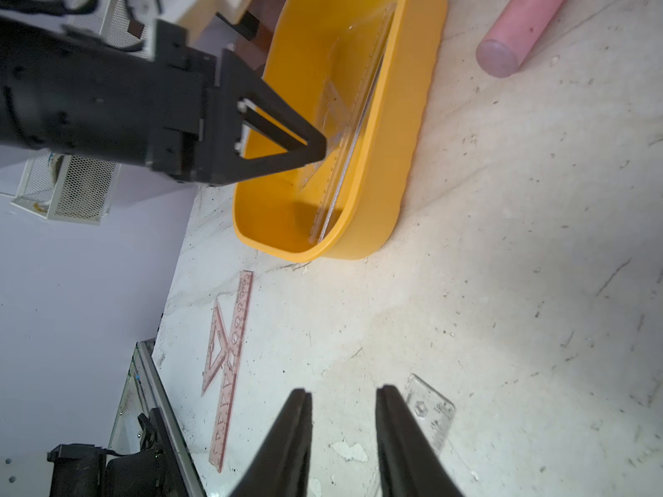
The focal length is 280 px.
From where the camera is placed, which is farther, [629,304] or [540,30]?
[540,30]

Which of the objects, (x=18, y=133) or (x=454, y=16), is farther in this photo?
(x=454, y=16)

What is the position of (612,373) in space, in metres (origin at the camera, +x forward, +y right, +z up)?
(0.118, 0.123, -0.051)

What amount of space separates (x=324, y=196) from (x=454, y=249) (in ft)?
0.463

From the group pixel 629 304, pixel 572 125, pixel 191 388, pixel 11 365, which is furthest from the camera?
pixel 11 365

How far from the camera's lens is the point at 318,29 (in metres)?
0.287

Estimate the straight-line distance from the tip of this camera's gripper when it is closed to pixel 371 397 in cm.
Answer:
11.9

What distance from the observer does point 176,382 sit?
45.9 cm

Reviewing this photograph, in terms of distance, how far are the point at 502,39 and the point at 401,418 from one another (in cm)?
18.0

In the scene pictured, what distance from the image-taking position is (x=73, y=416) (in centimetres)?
61.4

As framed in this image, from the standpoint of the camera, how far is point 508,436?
0.460ft

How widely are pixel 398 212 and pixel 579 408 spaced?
14.2 cm

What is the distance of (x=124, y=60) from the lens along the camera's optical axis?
0.153 metres

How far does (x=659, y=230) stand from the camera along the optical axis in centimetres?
11.5

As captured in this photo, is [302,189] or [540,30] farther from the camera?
[302,189]

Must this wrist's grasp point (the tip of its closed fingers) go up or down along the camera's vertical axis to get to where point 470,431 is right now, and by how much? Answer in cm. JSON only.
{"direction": "down", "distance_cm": 4.5}

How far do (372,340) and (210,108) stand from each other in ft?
0.590

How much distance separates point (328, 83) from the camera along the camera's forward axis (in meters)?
0.304

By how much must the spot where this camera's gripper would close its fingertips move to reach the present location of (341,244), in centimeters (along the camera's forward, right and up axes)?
(7.9, 0.3, 5.1)

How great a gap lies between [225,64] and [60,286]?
2.005ft

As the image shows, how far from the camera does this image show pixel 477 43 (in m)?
0.191

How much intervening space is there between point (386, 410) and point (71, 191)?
52.7 centimetres

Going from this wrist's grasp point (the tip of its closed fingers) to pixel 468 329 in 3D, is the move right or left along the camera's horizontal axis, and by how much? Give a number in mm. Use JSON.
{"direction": "right", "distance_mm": 77}

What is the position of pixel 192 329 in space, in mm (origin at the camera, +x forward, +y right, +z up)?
(453, -220, -120)

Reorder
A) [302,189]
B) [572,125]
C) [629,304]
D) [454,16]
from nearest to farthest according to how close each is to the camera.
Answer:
1. [629,304]
2. [572,125]
3. [454,16]
4. [302,189]

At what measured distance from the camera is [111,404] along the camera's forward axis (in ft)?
2.143

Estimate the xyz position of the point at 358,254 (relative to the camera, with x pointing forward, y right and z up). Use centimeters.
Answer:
(19.9, 1.9, -0.4)
